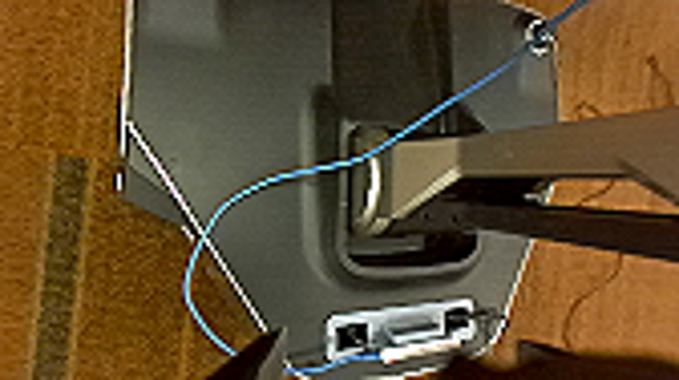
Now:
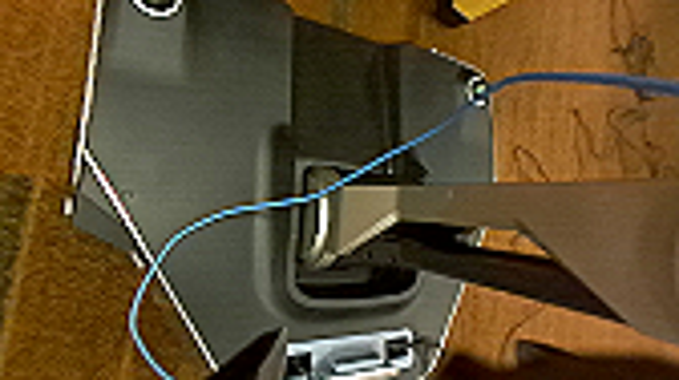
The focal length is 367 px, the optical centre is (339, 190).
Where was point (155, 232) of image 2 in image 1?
[203, 202]
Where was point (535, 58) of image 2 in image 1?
[601, 0]
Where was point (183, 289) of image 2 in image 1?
[235, 260]
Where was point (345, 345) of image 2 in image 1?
[402, 316]
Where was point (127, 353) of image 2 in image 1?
[186, 324]
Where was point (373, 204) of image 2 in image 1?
[431, 159]
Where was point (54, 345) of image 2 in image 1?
[120, 317]
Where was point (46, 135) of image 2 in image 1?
[95, 116]
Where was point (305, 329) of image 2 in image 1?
[359, 300]
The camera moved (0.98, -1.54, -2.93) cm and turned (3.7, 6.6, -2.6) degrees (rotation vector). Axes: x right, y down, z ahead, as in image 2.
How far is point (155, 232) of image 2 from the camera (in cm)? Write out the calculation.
In image 1: (203, 202)
Lens distortion: small
Without the rotation = (203, 202) rotated by (-3.7, -6.6, 2.6) degrees = (151, 220)
Disparity in y = 220 − 232 = -12 px
Pixels from centre = 220 − 190 = 30 px
Depth = (focal length × move down − pixels from centre × move ahead) ÷ disparity = (367 × (-1.54) − 30 × (-2.93)) ÷ (-12) = (-565.18 − (-87.9)) ÷ (-12) = -477.28 ÷ (-12) = 39.8 cm
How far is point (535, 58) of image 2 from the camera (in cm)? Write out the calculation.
In image 1: (601, 0)
Lens distortion: small
Without the rotation = (601, 0) rotated by (-3.7, -6.6, 2.6) degrees = (542, 51)
Disparity in x = 542 − 535 = 7 px, too small to triangulate
Estimated depth ≈ 122.6 cm
